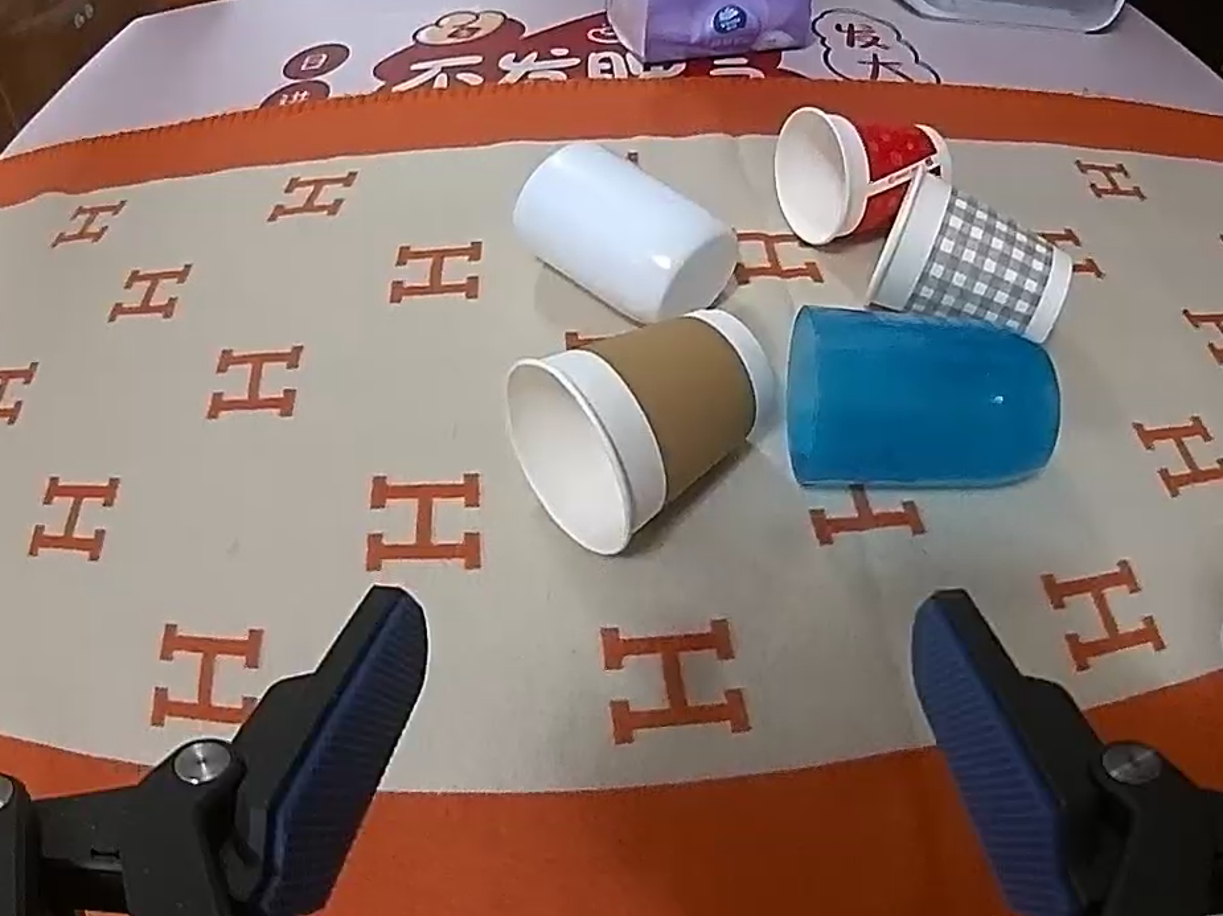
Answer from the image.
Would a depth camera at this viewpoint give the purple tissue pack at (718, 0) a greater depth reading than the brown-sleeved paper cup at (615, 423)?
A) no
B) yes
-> B)
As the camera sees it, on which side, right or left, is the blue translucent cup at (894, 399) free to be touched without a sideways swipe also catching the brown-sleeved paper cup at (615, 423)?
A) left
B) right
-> B)
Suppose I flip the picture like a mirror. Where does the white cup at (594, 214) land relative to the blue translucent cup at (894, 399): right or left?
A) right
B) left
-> A)
